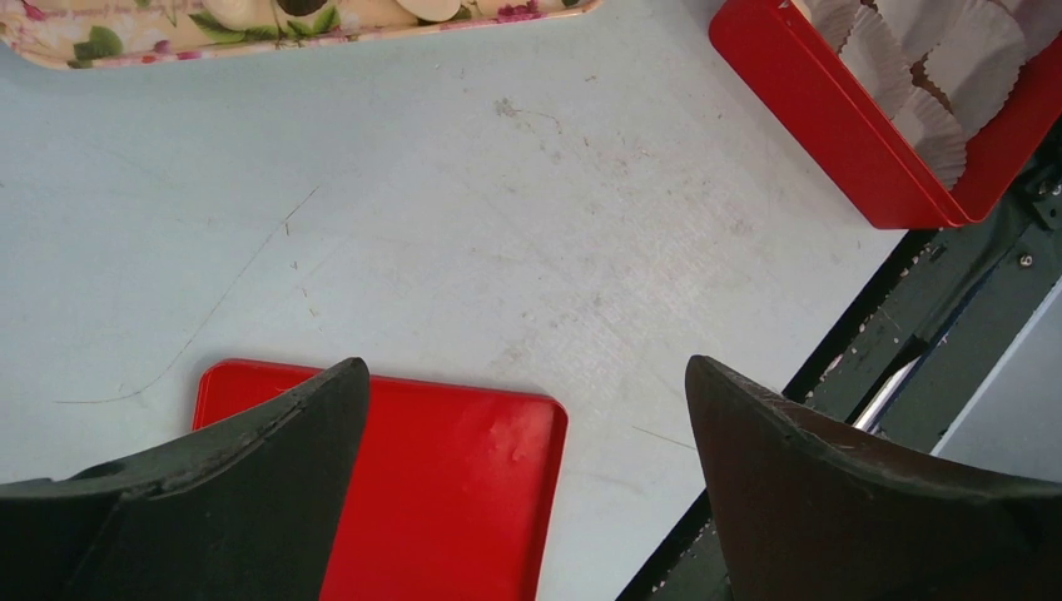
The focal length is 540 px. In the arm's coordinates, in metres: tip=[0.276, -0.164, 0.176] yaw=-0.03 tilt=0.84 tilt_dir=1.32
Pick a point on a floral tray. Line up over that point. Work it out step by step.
Floral tray: at (68, 34)
Going straight down, the gripper lands at: (460, 312)
Gap right in the image ≈ -0.183 m
Gap up in the image ≈ 0.136 m
Image right, in the arm's axes = (cos(yaw), sin(yaw)) = (cos(-0.03), sin(-0.03)) = (1.000, -0.030)
Image up, in the arm's axes = (-sin(yaw), cos(yaw)) = (0.030, 1.000)
Move = gap right × image right + gap up × image up = -0.183 × (1.000, -0.030) + 0.136 × (0.030, 1.000) = (-0.179, 0.141) m
New position = tip + move = (0.276, -0.164) + (-0.179, 0.141) = (0.097, -0.023) m
Distance to move = √((-0.179)² + 0.141²) = 0.228 m
Lined up before moving (within 0.02 m)? 0.228 ≥ 0.02, so no
